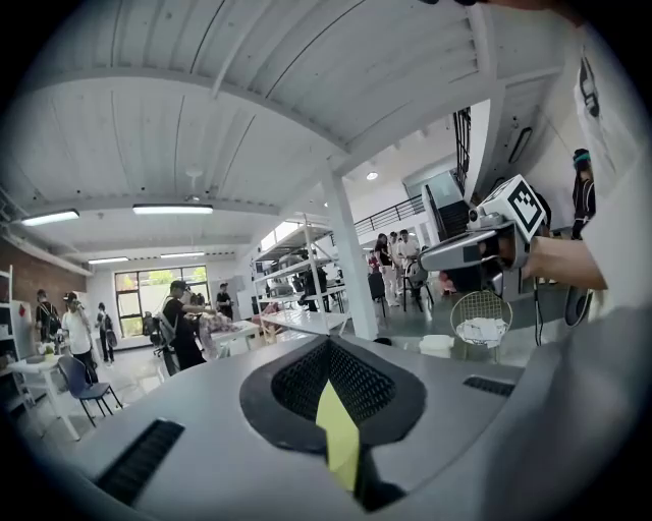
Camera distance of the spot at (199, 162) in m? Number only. 1.44
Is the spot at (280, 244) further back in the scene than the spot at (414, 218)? no
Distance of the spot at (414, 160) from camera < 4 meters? no
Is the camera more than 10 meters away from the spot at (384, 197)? no
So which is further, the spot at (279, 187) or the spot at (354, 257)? spot at (279, 187)
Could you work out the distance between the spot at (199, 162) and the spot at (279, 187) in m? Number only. 1.38
